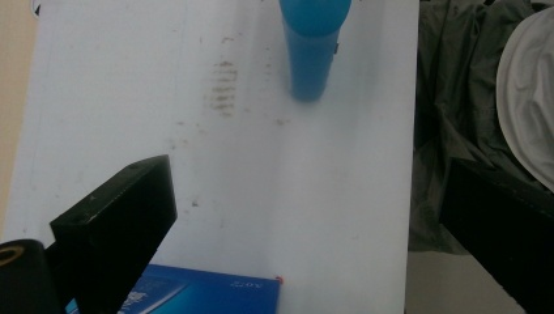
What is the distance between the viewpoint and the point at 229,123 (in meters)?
0.356

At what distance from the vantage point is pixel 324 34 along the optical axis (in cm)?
20.1

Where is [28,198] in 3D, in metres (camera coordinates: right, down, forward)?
(-0.319, 0.052, 0.360)

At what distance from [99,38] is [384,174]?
0.410 m

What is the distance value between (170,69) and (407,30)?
307 mm

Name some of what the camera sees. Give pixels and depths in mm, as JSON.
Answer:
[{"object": "bottle", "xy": [314, 46], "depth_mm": 215}]

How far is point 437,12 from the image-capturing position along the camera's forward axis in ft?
1.596

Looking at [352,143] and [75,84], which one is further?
[75,84]

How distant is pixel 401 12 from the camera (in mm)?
359

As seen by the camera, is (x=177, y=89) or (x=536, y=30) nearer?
(x=177, y=89)

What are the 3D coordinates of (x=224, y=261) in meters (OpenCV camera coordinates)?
(-0.064, 0.124, 0.339)

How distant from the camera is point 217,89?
36.1 centimetres

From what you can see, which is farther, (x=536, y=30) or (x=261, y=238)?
(x=536, y=30)

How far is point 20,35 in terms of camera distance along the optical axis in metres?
0.402

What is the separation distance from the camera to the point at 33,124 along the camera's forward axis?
0.370 m

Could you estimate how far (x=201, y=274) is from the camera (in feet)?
1.072

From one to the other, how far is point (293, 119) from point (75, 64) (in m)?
0.301

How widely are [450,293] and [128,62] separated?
1171 mm
